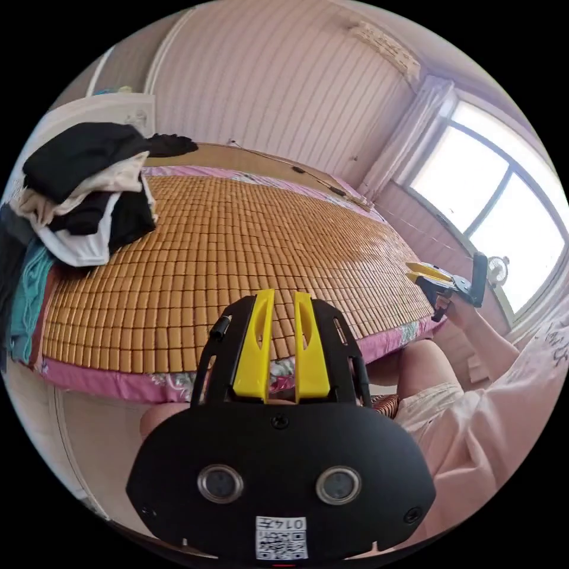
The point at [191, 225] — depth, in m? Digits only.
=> 0.402
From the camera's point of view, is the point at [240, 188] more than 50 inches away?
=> No
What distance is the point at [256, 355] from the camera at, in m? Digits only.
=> 0.074
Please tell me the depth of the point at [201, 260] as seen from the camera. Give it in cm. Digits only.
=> 34.6
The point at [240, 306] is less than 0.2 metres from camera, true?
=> Yes
